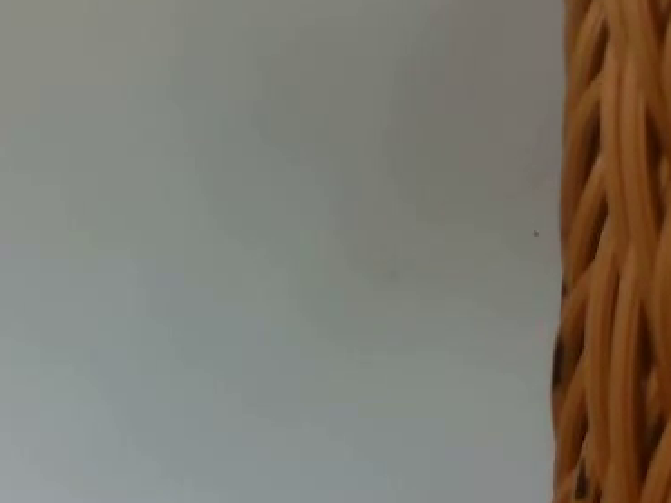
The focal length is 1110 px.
Who's closer to the camera, the surface at (409, 96) or the surface at (53, 489)?
1. the surface at (53, 489)
2. the surface at (409, 96)
1. the surface at (53, 489)

How far apart, point to point, are the surface at (337, 234) and the surface at (371, 0)?
1. 64 mm
2. 139 mm
3. 14 mm
4. 29 mm
1. 64 mm

camera to the surface at (337, 234) distance pls
1. 308 mm
2. 144 mm
1. 308 mm

Report the depth value at the surface at (275, 294).
1. 540 mm
2. 975 mm
3. 299 mm
4. 1762 mm
3. 299 mm

camera to the surface at (371, 0) distance pls
1. 153 mm
2. 75 mm
3. 312 mm
3. 312 mm

